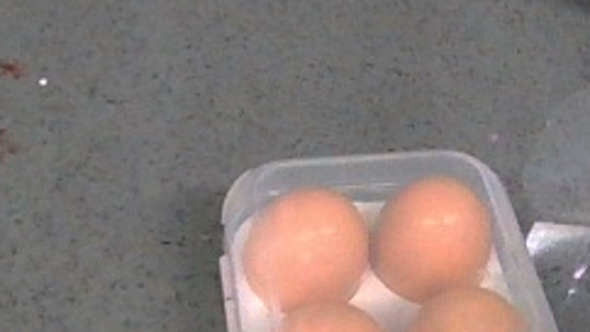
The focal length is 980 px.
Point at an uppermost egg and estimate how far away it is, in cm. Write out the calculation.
Position in the image: (435, 220)
Edges: (372, 258), (489, 215)
Size in pixels = sqrt((489 - 372)^2 + (258 - 215)^2) = 125 px
Physical size: about 4.3 cm
Depth = focal length * physical size / size in pixels = 980 * 4.3 / 125 = 33.7 cm
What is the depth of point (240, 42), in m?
0.475
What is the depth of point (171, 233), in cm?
38.9
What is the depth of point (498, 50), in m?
0.494
